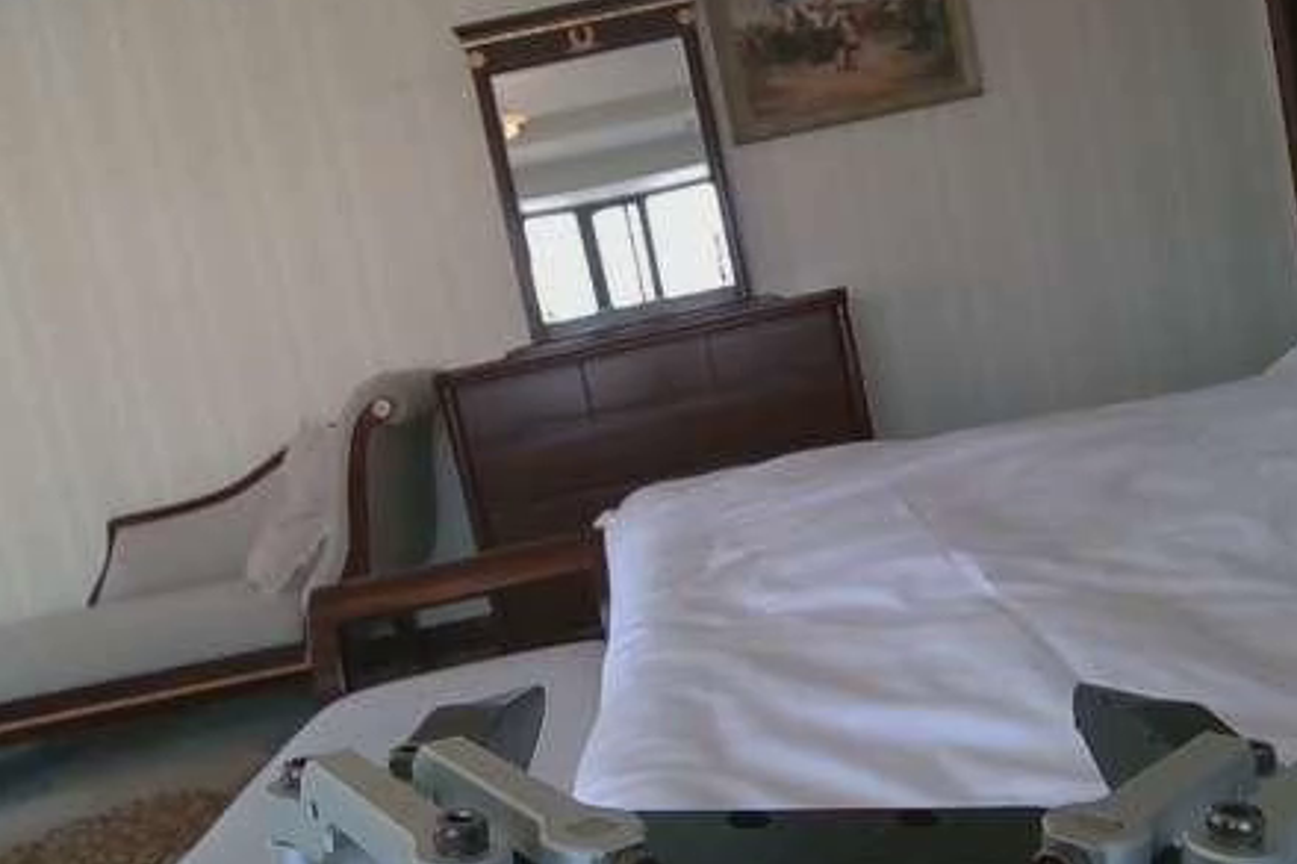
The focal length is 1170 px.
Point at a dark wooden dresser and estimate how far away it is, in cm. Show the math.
Location: (561, 426)
Edges: (458, 460), (859, 374)
Size in the image = sqrt((859 - 458)^2 + (460 - 374)^2) = 410 px
Real size: about 112.9 cm
Depth = focal length * real size / size in the image = 1170 * 112.9 / 410 = 322.2 cm
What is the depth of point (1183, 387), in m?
3.788
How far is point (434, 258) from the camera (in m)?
3.618
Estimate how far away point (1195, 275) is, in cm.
377.1
